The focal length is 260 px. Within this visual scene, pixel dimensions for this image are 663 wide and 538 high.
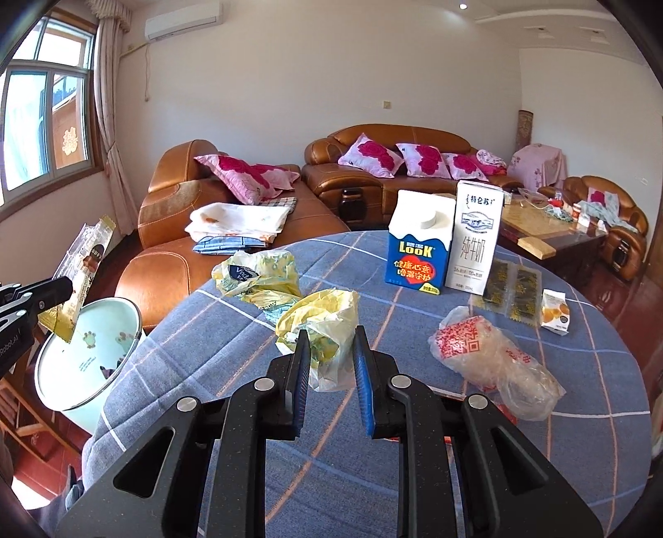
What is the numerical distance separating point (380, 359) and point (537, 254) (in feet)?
3.40

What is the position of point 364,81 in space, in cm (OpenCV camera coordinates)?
(39.8, -205.8, 218.5)

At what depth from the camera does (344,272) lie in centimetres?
33.1

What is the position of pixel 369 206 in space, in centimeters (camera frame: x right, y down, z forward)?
(31.4, -48.7, 186.3)

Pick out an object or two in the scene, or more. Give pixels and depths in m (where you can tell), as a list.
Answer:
- small snack packet [557, 317]
- pale green bin [88, 331]
- white milk carton [476, 239]: 0.256 m
- blue carton [418, 256]: 0.283 m

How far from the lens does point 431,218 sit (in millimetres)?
255

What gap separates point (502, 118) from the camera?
2701mm

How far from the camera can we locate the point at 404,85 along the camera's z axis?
7.465 feet

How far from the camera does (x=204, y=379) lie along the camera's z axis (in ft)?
0.62

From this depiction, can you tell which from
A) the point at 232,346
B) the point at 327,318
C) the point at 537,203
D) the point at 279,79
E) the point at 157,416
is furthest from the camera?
the point at 279,79

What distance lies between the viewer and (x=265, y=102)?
81.89 inches

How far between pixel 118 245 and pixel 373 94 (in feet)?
10.12

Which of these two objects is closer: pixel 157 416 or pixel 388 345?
pixel 157 416

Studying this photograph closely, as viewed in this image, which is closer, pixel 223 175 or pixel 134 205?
pixel 223 175

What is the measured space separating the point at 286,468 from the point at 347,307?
0.12 meters

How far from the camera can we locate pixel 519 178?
2593 mm

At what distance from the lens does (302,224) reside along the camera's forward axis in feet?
3.51

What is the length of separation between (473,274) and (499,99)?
4.23 metres
